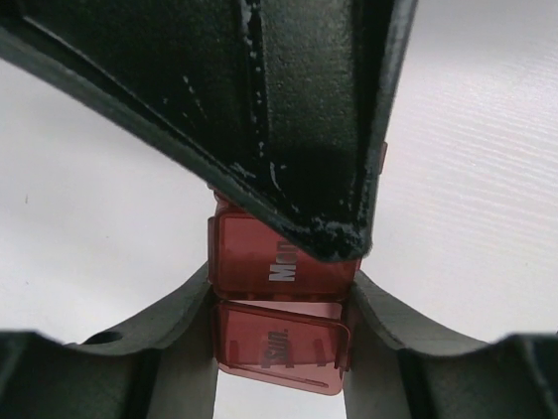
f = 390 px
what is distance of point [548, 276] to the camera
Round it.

~11 in

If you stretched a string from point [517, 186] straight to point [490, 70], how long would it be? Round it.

~3 in

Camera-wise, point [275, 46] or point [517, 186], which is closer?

Point [275, 46]

